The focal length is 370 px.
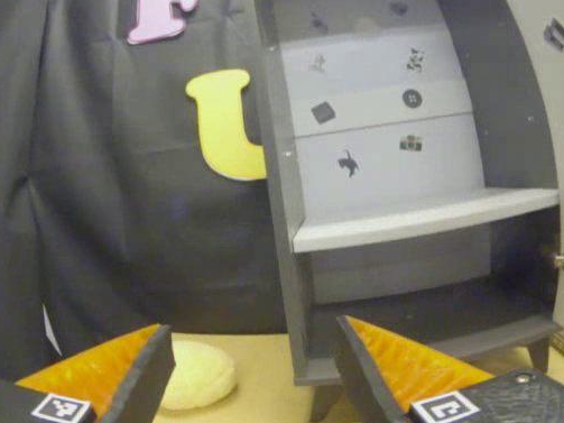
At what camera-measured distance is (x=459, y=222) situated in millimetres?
355

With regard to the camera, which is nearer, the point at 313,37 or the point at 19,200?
the point at 313,37

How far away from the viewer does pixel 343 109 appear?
606 mm

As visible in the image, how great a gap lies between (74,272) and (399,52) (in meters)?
0.938

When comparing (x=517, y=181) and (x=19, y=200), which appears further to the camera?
(x=19, y=200)

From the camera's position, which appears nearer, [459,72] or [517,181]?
[517,181]

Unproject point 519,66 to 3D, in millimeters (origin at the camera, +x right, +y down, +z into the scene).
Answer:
(327, -198, 367)

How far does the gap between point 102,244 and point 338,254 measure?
0.552 meters

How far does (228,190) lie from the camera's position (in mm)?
754

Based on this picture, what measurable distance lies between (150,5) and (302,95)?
1.896 feet

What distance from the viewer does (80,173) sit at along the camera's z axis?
0.765 metres

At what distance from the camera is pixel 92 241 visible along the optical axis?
790 mm

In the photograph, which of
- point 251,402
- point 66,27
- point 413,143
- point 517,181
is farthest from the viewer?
point 66,27

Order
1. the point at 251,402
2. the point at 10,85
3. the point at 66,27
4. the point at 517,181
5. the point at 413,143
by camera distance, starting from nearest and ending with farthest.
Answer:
the point at 517,181
the point at 251,402
the point at 413,143
the point at 10,85
the point at 66,27

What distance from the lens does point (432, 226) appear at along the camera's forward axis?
0.359m

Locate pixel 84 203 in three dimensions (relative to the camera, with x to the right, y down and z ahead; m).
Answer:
(-0.472, -0.004, 0.773)

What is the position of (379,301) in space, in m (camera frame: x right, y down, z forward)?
(0.172, 0.186, 0.607)

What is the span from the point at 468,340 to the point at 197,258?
57.6 cm

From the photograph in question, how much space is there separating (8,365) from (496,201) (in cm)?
102.8

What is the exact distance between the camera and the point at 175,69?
2.493ft

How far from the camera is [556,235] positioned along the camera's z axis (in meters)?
0.355

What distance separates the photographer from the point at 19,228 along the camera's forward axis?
0.706 metres

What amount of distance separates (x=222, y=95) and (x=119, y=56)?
1.079 ft
